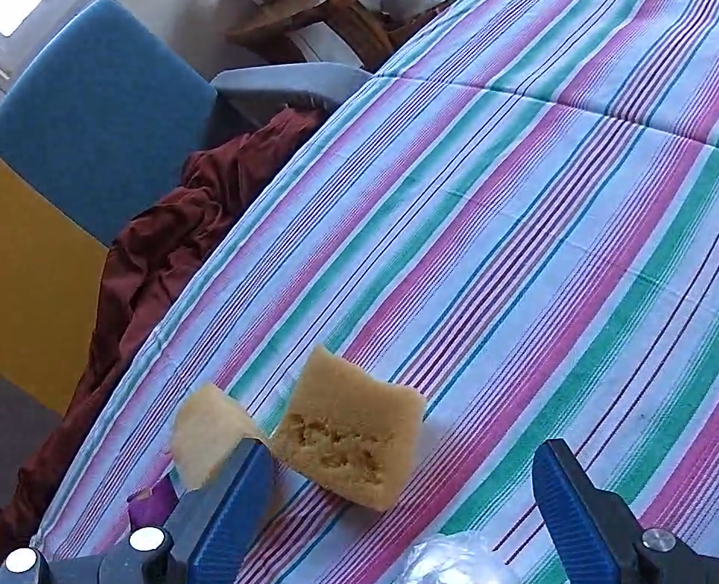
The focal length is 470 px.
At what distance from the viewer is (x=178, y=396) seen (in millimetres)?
353

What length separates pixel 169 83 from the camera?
2.638 feet

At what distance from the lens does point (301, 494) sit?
9.30 inches

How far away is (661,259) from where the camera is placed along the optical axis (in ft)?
0.604

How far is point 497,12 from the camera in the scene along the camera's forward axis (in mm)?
392

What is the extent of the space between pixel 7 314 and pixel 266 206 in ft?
2.426

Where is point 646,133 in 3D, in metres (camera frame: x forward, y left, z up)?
(0.225, -0.165, 0.097)

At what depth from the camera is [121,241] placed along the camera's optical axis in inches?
22.04

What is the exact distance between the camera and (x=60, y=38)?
694 millimetres

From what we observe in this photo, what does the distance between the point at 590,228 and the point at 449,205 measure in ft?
0.309

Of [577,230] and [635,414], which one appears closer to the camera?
[635,414]

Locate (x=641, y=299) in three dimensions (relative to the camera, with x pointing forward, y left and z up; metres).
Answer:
(0.181, -0.125, -0.002)

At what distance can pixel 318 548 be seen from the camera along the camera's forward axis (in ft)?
0.693

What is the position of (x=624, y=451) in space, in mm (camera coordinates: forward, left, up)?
(153, -102, -61)

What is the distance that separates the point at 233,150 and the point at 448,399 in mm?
514

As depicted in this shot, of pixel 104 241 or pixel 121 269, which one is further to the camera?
pixel 104 241

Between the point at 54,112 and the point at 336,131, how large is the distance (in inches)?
26.85

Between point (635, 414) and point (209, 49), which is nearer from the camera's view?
point (635, 414)

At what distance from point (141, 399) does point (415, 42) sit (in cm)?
44.8

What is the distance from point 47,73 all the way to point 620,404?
1.024 m

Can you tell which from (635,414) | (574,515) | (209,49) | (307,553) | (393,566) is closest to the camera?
(574,515)

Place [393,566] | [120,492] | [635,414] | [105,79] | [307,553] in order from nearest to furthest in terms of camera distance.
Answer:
[635,414]
[393,566]
[307,553]
[120,492]
[105,79]

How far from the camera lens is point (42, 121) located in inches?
28.16
